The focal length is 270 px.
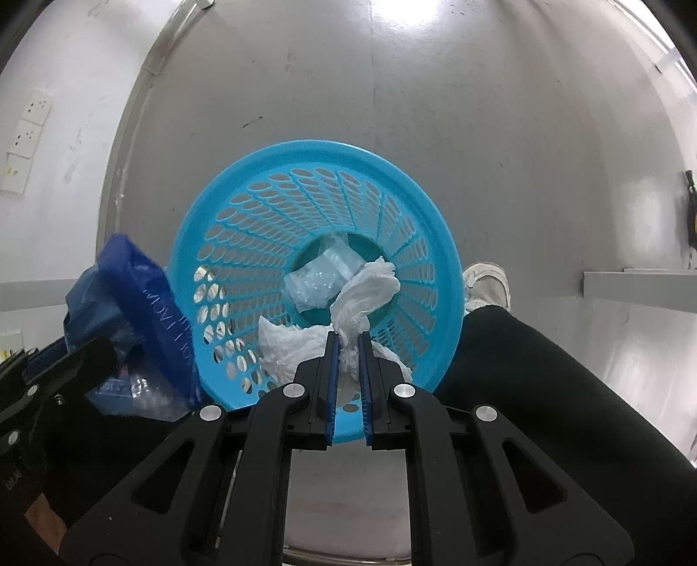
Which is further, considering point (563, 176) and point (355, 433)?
point (563, 176)

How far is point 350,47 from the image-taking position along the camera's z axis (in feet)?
1.43

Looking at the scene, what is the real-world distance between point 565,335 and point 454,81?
0.55m

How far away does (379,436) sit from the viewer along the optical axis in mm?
65

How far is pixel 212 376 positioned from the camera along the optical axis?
0.23 m

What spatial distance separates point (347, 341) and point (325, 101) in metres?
0.50

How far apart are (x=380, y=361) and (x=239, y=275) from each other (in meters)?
0.27

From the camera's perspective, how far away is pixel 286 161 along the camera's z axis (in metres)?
0.22

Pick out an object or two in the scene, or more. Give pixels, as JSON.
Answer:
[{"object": "clear wrapper", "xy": [318, 278]}]

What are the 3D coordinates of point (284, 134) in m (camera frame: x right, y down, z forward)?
(-0.122, -0.278, 0.461)

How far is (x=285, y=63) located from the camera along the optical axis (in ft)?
1.50

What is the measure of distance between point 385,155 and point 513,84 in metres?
0.36

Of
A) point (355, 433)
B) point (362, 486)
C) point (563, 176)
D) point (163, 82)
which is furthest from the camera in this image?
point (163, 82)

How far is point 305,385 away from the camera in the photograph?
8.5 cm

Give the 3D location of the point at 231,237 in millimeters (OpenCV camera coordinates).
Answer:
(-129, -43, 277)

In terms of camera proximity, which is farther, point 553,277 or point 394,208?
point 553,277

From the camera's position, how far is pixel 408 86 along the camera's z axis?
1.383ft

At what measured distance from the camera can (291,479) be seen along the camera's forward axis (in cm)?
46.8
